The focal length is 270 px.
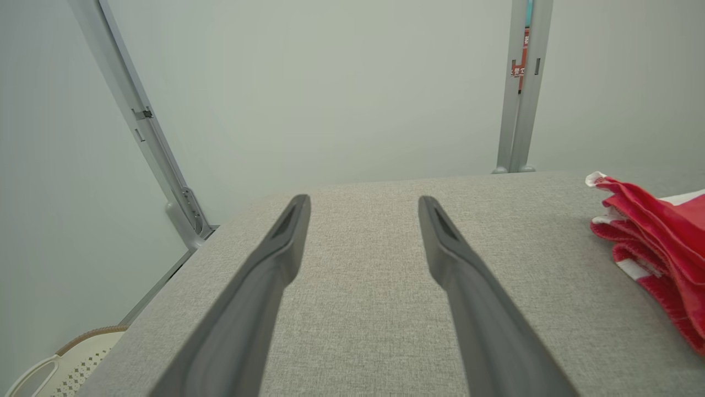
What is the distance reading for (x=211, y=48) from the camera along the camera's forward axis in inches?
26.40

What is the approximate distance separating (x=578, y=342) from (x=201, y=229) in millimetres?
1014

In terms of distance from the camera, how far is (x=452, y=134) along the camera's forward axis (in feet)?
2.274

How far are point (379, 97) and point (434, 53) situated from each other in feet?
0.513

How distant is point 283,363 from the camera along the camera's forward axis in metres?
0.209

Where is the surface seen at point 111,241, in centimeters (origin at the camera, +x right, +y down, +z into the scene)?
(-56.7, 12.4, 61.6)

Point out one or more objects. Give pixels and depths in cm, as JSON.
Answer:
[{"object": "pale perforated basket", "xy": [71, 358], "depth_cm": 47.9}]

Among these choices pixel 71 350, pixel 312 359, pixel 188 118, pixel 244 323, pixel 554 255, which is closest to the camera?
pixel 244 323

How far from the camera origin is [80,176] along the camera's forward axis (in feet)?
1.832

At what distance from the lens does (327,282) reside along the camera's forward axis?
271 mm

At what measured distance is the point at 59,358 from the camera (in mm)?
464

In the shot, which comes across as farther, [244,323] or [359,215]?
[359,215]

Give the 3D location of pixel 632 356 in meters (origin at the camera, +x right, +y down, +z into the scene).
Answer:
(0.187, 0.113, 0.168)

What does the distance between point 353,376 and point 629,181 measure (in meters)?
0.429

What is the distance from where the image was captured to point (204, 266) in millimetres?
342

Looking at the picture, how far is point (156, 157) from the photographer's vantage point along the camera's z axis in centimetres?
77.9

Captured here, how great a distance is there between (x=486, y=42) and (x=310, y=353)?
668 mm

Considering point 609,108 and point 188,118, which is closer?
point 609,108
